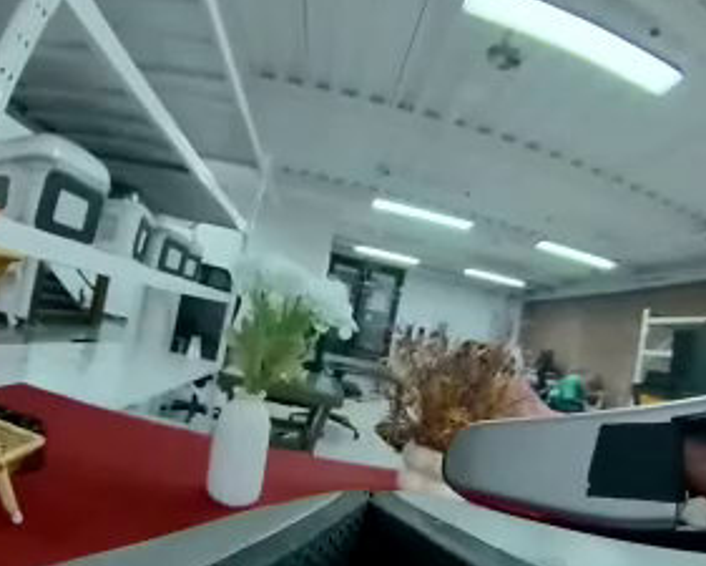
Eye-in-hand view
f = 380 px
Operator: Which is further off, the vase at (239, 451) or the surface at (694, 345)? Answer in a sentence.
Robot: In terms of distance to the camera, between the vase at (239, 451) and the surface at (694, 345) the larger belongs to the surface at (694, 345).
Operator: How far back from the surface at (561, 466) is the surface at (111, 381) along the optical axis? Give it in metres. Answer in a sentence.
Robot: How much farther the surface at (111, 381) is than the surface at (561, 466) from the camera: 1.08 metres.
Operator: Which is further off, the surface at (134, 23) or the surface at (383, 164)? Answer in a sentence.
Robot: Out of the surface at (134, 23) and the surface at (383, 164), the one further from the camera is the surface at (383, 164).
